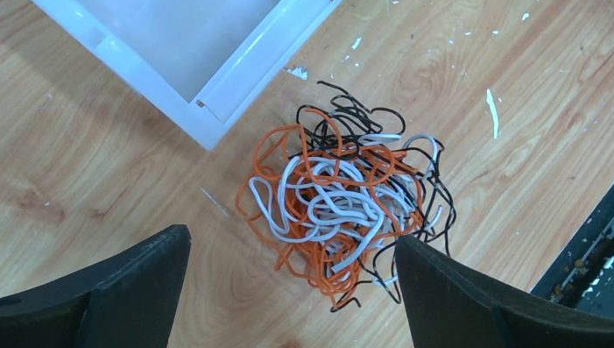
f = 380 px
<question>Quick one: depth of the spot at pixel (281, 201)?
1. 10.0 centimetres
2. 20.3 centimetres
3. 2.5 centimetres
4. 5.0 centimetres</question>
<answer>2</answer>
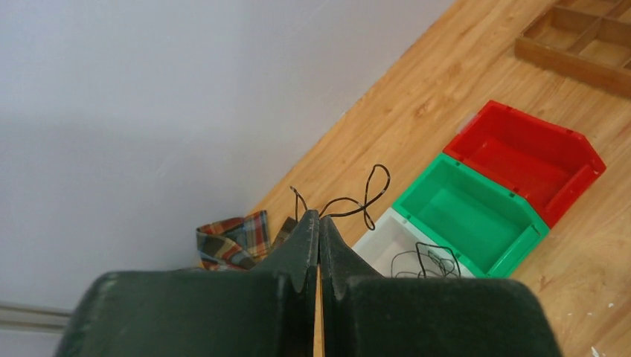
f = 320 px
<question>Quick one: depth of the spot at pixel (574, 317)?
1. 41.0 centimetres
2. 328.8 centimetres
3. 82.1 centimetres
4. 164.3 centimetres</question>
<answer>1</answer>
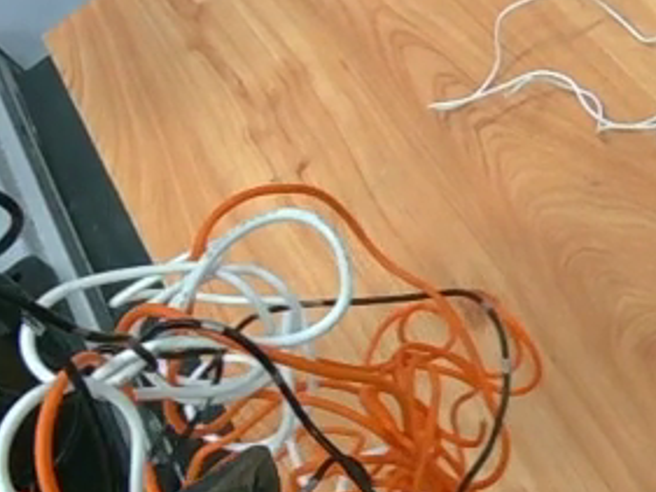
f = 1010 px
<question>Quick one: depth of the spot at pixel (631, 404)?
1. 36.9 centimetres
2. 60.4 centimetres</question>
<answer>1</answer>
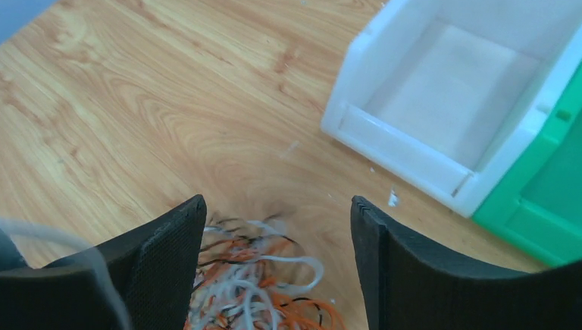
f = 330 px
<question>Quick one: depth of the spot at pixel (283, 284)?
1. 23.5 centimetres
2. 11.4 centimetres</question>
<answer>1</answer>
